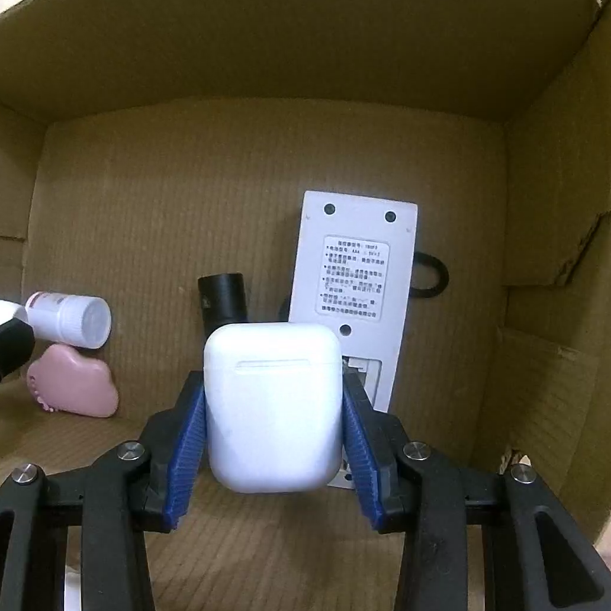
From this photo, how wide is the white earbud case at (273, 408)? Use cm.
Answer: 4.0cm
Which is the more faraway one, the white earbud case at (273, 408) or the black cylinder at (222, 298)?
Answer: The black cylinder
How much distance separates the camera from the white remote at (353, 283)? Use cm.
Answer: 13.3cm
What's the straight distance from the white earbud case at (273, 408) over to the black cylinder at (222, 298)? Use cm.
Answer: 6.2cm
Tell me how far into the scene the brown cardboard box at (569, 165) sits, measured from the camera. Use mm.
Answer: 86mm
